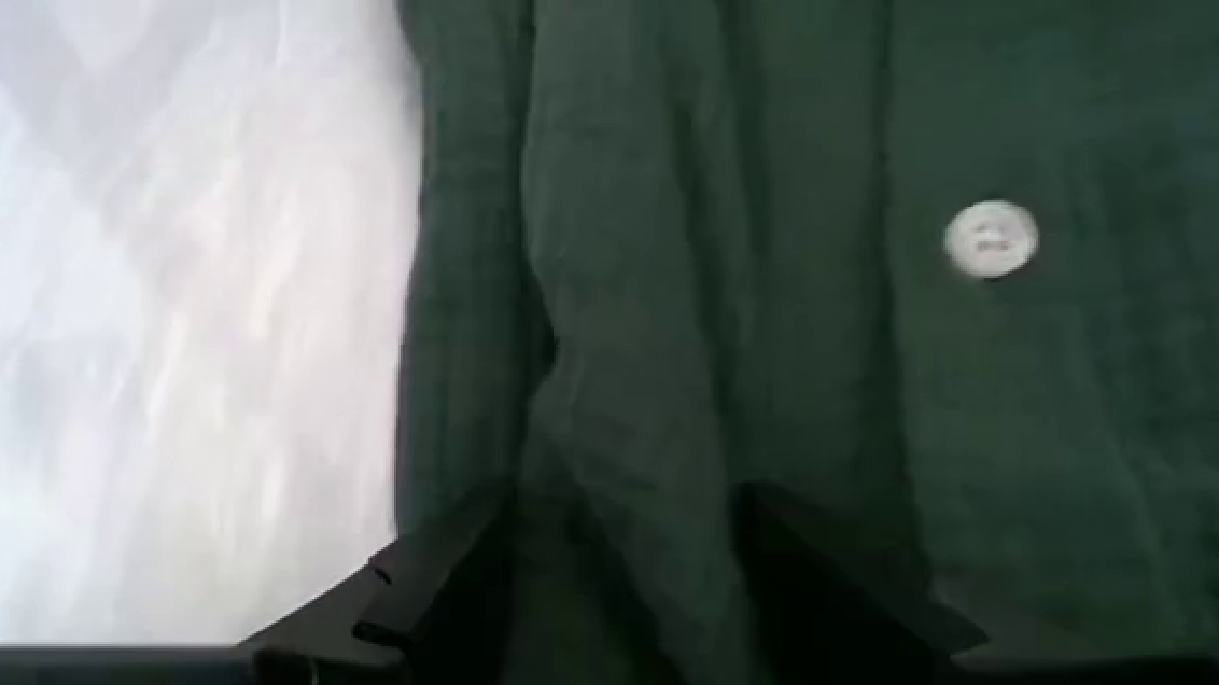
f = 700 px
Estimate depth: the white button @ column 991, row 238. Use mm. 107 millimetres
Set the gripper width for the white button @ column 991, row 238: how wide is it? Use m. 0.014 metres
